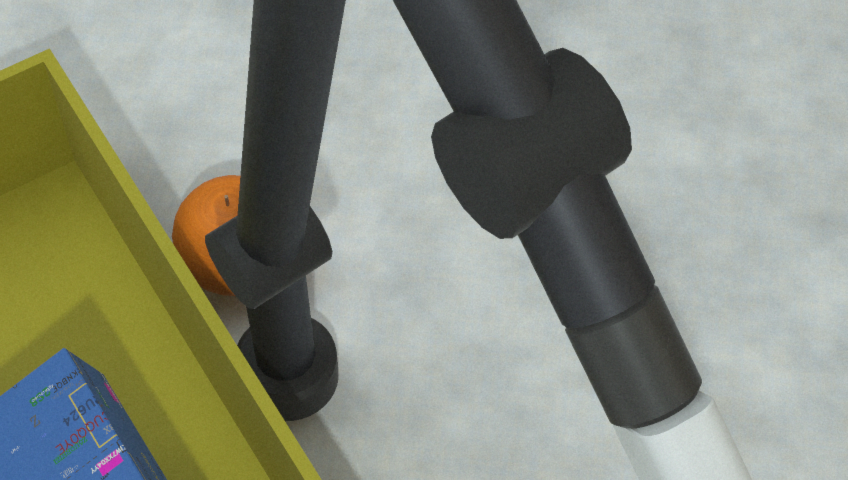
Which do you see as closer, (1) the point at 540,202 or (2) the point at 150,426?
(1) the point at 540,202

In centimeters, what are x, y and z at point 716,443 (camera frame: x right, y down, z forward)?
(11.1, 7.7, 63.2)

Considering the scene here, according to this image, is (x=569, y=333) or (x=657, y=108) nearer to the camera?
(x=569, y=333)

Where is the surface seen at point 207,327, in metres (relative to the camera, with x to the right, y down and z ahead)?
(-0.133, 0.054, 1.023)

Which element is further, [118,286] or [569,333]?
[118,286]

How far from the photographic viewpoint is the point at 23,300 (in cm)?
116.2

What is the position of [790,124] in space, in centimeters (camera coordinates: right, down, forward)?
(27.5, -8.7, 124.5)

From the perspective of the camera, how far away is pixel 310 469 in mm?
966

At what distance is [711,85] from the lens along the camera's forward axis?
4.149 ft

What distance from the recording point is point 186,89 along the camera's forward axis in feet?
4.146

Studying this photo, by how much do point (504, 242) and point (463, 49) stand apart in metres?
0.598

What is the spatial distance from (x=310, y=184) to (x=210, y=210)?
249 millimetres

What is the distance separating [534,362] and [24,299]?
0.358 m

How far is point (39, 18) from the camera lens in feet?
4.268

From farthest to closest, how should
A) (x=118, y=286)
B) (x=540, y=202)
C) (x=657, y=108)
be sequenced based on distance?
(x=657, y=108)
(x=118, y=286)
(x=540, y=202)

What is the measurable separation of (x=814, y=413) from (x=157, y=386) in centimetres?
44.3

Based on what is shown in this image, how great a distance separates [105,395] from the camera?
98.5cm

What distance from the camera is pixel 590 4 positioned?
1307 mm

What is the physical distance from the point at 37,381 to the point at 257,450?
16.8 cm

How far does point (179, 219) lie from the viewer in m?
1.126

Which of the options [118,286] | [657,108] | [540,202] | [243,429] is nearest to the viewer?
[540,202]

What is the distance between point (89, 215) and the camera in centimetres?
119.9

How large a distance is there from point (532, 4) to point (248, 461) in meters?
0.442
